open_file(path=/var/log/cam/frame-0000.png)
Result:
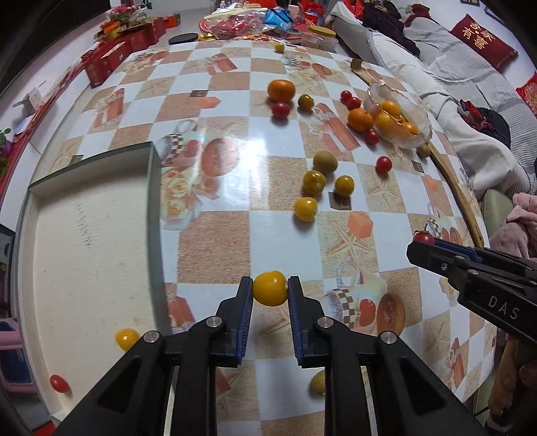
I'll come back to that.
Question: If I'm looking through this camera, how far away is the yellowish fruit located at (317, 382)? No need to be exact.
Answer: 13 cm

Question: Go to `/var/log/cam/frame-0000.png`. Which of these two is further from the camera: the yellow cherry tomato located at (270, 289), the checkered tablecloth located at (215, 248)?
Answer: the checkered tablecloth

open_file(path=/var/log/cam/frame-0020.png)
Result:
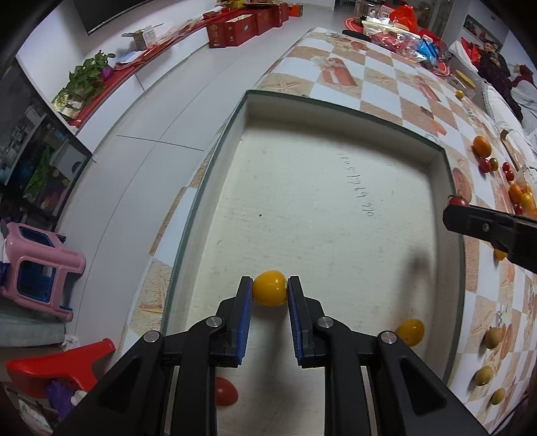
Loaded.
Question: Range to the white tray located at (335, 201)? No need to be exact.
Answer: 16 cm

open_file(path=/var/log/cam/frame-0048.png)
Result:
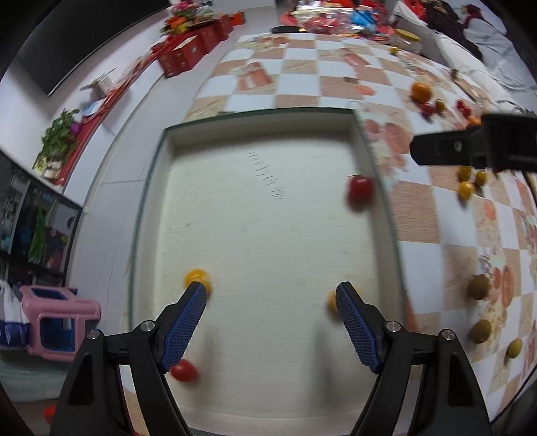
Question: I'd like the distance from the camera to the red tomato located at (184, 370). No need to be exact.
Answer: 13 cm

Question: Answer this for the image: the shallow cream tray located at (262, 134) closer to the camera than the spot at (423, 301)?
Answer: no

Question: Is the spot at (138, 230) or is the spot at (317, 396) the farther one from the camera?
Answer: the spot at (138, 230)

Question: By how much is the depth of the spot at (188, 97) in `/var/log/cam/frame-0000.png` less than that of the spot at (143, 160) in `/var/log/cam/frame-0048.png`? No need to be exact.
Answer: 79 cm

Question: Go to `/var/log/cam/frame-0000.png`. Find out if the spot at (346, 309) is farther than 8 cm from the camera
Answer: yes

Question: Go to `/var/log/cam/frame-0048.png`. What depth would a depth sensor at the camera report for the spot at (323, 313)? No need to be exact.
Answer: 15 cm

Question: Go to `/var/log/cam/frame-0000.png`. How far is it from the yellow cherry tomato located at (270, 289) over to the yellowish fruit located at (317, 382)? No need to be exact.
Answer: 10 cm

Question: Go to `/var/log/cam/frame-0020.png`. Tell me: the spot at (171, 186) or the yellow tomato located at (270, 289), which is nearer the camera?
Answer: the yellow tomato located at (270, 289)

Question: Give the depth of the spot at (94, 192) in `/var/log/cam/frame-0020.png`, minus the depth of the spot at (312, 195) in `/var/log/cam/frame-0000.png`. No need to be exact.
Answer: 63 cm

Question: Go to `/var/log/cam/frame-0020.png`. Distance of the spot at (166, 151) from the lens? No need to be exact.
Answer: 90 cm

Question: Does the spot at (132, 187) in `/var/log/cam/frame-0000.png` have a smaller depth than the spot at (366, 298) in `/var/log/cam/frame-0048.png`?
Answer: no

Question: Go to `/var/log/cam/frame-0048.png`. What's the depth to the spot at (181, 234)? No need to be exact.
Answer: 18 cm

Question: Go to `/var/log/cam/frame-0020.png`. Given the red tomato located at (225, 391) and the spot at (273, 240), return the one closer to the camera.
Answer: the red tomato located at (225, 391)

